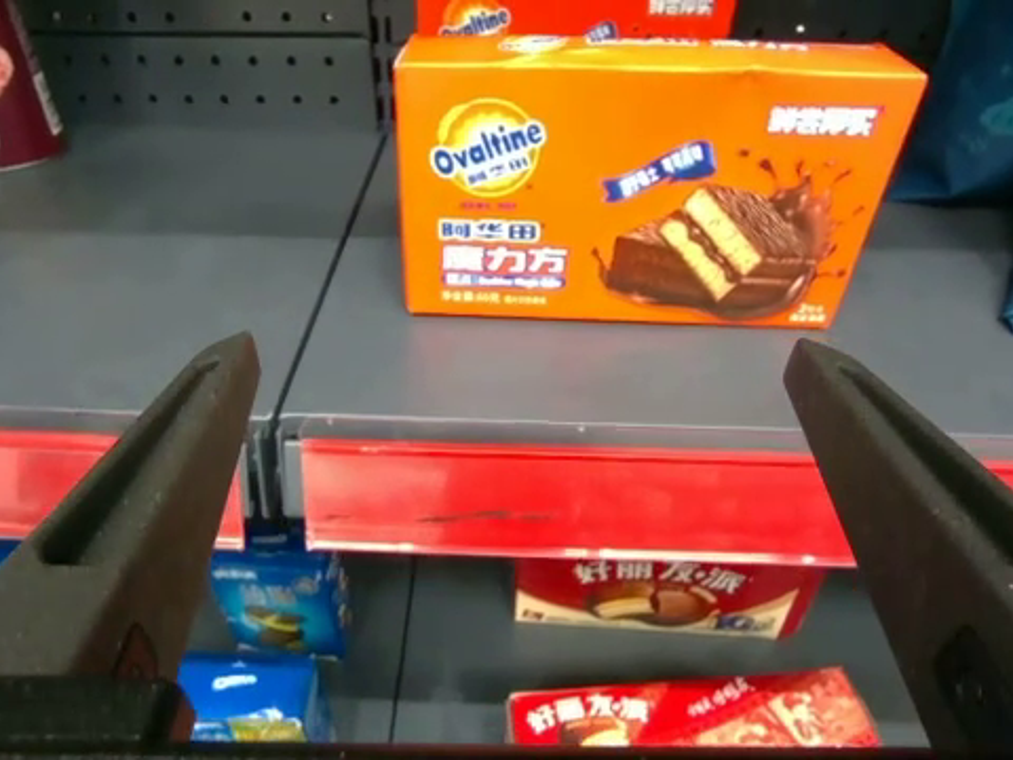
The orange wafer box measures 0.11 m across.
Physically, the orange wafer box is about 0.18 m in length.
The picture puts the orange wafer box at a depth of 0.26 m.
